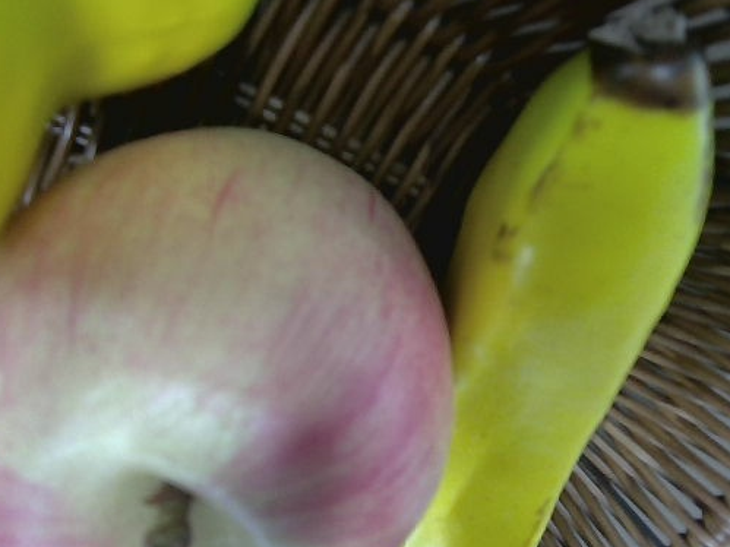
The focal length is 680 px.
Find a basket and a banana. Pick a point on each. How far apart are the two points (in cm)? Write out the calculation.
Basket: pixel (408, 27), depth ≈ 12.8 cm
Banana: pixel (577, 239), depth ≈ 10.5 cm
Difference in the image plane ≈ 4.9 cm
Depth difference = 12.8 − 10.5 = 2.3 cm
Total distance = √(difference in the image plane² + depth difference²) = √(4.9² + 2.3²) = 5.4 cm
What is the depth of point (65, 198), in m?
0.10
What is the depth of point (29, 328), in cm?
8.5
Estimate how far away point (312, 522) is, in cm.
9.3
